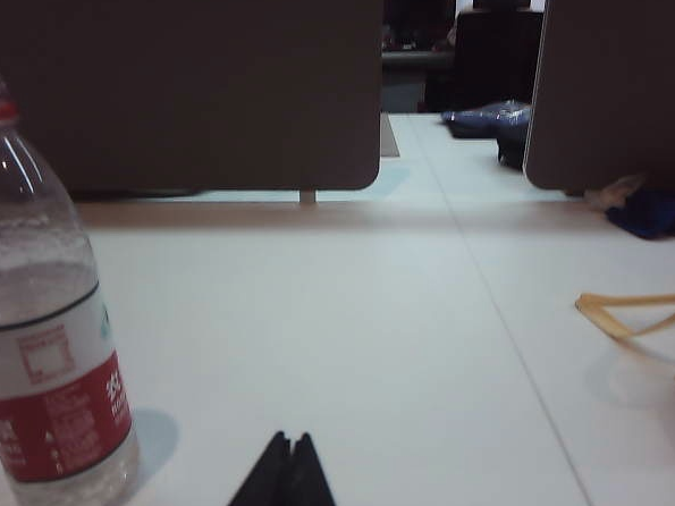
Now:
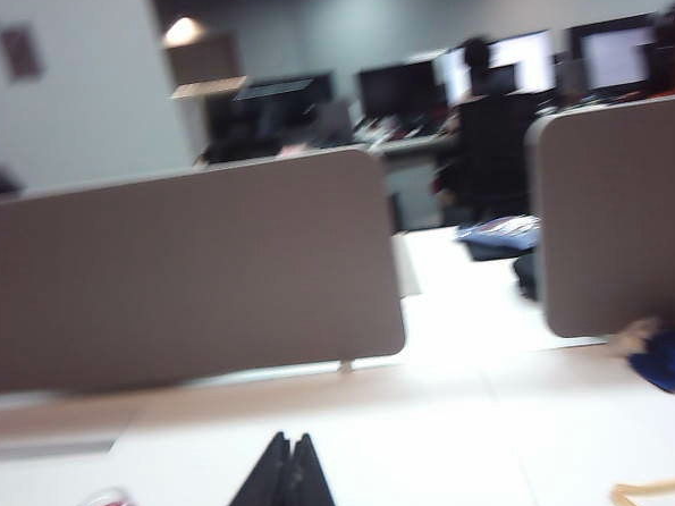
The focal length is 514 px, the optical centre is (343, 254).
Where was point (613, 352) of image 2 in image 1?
[591, 207]
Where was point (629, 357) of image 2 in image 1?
[607, 212]
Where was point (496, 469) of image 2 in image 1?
[455, 281]
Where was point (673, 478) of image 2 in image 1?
[643, 300]
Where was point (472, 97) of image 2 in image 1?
[476, 9]
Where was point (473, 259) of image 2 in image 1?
[454, 136]
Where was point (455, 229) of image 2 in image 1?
[440, 113]
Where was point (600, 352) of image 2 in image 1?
[577, 207]
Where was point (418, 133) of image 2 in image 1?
[411, 48]
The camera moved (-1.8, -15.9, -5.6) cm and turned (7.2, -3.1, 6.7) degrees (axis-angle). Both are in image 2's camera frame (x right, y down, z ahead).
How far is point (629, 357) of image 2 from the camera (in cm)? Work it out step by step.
Same point in image 1: (607, 212)
Lens distortion: small
With the camera's turn undone = (607, 212) rotated by (-7.2, 3.1, -6.7) degrees = (638, 243)
Disparity in y = 243 - 357 = -114 px
Pixels from centre = 243 - 254 = -11 px
Depth = (focal length × move down - pixels from centre × move ahead) / disparity = (514 × (-15.9) - (-11) × (-5.6)) / (-114) = (-8172.6 - 61.6) / (-114) = -8234.2 / (-114) = 72.2 cm
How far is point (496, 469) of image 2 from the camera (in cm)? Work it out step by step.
Same point in image 1: (455, 281)
Lens distortion: small
With the camera's turn undone = (455, 281) rotated by (-7.2, 3.1, -6.7) degrees = (492, 332)
Disparity in y = 332 - 469 = -137 px
Pixels from centre = 332 - 254 = 78 px
Depth = (focal length × move down - pixels from centre × move ahead) / disparity = (514 × (-15.9) - 78 × (-5.6)) / (-137) = (-8172.6 - (-436.8)) / (-137) = -7735.8 / (-137) = 56.5 cm
